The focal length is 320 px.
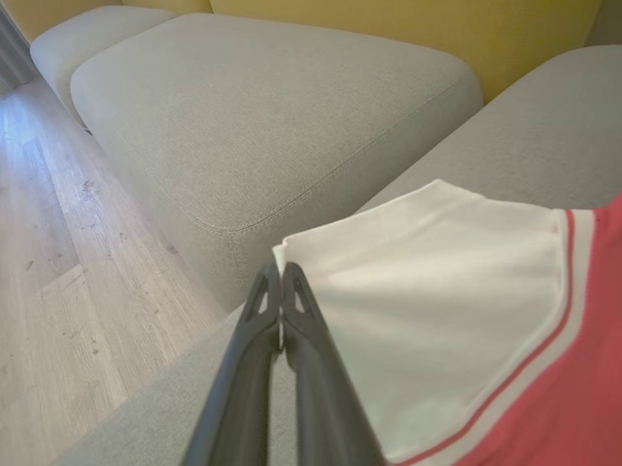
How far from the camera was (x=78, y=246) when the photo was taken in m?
0.921

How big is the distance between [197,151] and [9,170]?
5.165 ft

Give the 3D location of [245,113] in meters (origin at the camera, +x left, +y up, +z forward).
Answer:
(0.107, 0.194, 0.511)

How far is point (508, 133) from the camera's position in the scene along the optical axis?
37.0 centimetres

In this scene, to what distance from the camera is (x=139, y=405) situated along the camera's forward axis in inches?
9.45

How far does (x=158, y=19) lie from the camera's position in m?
1.135

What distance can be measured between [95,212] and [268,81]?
2.740ft

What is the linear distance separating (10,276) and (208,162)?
0.938 meters

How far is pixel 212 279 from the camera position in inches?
17.06

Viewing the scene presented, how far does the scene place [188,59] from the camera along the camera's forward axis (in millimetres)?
727

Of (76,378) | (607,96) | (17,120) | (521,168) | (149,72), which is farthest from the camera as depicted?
(17,120)

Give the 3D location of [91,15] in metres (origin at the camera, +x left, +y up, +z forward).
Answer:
(1.082, 1.087, 1.460)

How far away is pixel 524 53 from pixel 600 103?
251mm

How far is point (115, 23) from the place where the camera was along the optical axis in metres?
1.224

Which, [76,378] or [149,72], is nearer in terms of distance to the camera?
[76,378]

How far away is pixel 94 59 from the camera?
0.942 m

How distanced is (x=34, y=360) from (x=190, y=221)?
25.57 inches

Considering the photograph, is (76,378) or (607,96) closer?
(607,96)

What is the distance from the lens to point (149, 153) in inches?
20.79

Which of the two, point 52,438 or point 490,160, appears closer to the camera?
point 490,160

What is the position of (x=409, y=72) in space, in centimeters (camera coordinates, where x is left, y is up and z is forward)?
(-15.7, 26.0, 53.3)

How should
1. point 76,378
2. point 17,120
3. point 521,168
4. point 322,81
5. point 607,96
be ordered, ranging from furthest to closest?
point 17,120 → point 76,378 → point 322,81 → point 607,96 → point 521,168

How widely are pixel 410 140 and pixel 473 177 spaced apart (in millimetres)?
176
